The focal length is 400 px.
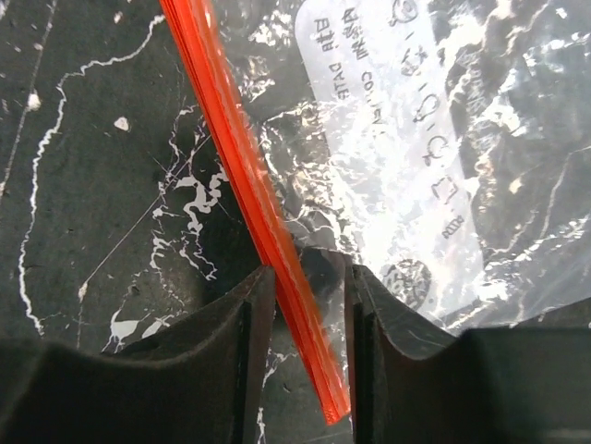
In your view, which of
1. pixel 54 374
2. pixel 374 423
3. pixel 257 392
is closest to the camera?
pixel 54 374

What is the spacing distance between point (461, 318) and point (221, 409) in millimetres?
133

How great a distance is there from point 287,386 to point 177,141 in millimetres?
106

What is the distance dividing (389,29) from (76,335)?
0.160 m

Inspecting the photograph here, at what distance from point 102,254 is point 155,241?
0.019 m

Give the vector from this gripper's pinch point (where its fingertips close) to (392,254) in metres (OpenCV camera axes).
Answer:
(0.035, -0.005, 0.013)

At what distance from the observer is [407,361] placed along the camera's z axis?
1.87 inches

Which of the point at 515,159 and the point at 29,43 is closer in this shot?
the point at 29,43

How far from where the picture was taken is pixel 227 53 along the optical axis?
0.140 metres

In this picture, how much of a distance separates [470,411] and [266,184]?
120mm

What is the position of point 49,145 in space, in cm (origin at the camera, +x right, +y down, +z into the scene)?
(-8.1, -2.5, 13.9)

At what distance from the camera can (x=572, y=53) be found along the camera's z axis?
0.156 meters

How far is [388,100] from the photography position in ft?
0.493

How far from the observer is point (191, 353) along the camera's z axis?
68 mm

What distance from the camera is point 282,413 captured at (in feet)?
0.553

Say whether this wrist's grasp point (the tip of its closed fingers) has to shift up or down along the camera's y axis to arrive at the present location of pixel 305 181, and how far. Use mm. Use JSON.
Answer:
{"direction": "up", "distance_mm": 34}

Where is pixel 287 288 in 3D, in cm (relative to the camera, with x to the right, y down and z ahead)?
(-0.3, 2.5, 15.3)

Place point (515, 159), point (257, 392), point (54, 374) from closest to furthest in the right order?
point (54, 374) → point (257, 392) → point (515, 159)

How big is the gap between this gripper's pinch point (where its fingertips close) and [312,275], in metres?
0.009

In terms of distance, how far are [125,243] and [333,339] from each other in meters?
0.088

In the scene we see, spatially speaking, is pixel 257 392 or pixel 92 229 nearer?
pixel 257 392

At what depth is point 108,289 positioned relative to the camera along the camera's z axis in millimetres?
150

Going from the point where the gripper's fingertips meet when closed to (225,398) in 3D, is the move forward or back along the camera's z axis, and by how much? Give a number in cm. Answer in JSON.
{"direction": "back", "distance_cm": 7.4}

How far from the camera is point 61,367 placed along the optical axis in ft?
0.116

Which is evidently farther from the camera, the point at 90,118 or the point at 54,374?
the point at 90,118

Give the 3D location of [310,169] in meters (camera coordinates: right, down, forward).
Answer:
(0.006, -0.020, 0.151)

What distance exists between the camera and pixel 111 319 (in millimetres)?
152
